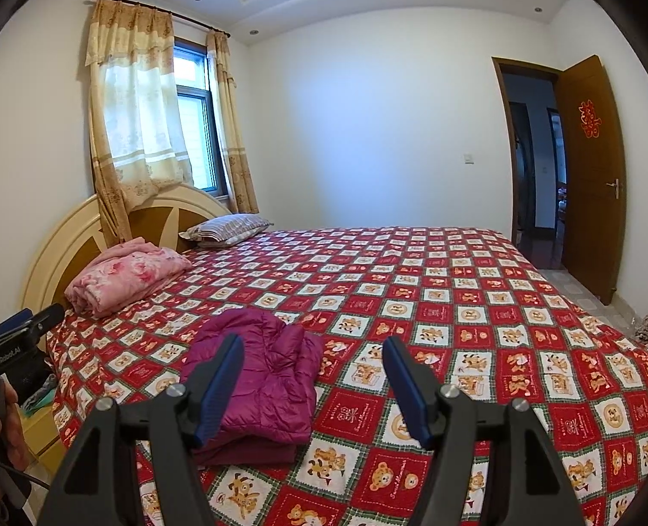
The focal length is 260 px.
**Find the jacket. Give the pixel, then the depth in metres.**
x=265, y=365, 0.39 meters

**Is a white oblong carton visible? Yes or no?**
no

**Please tell me the depth of the point at x=453, y=214 as seen from the camera. (Unit: metres) Number only.**
2.19

**So which is further, the point at x=521, y=226 or the point at x=283, y=68?**
point at x=521, y=226

